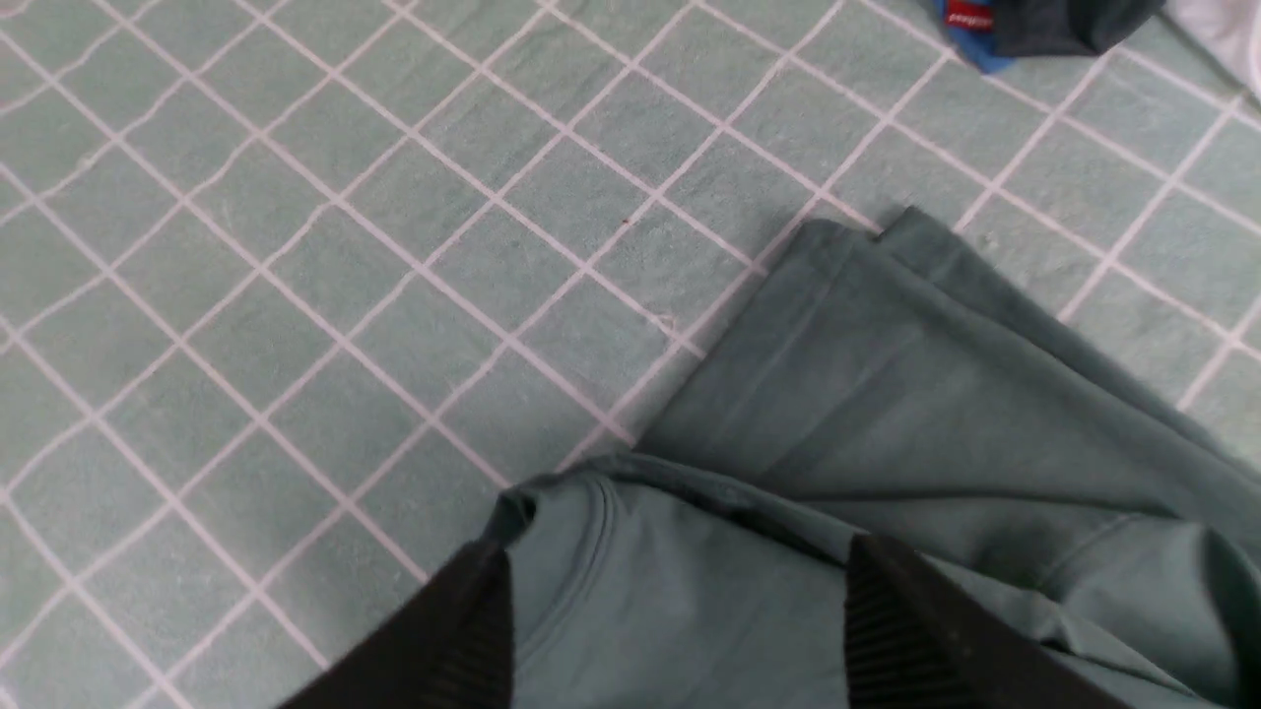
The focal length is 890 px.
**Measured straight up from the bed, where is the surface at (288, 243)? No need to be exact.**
The surface at (288, 243) is 0 millimetres above the bed.

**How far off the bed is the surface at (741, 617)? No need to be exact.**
Measured up from the bed, the surface at (741, 617) is at 35 millimetres.

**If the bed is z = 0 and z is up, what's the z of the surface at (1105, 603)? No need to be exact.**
Measured up from the bed, the surface at (1105, 603) is at 25 millimetres.

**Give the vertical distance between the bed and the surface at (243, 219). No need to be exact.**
Relative to the bed, the height of the surface at (243, 219) is 0 millimetres.

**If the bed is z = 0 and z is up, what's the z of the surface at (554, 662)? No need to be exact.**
Relative to the bed, the height of the surface at (554, 662) is 47 millimetres.

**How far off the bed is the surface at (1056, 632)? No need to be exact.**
Measured up from the bed, the surface at (1056, 632) is at 41 millimetres.

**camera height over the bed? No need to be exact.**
The camera is 301 millimetres above the bed.

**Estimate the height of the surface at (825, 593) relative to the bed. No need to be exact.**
Measured up from the bed, the surface at (825, 593) is at 35 millimetres.

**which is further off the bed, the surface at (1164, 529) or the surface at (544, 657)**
The one that's higher is the surface at (544, 657).

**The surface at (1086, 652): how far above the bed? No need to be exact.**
Measured up from the bed, the surface at (1086, 652) is at 42 millimetres.

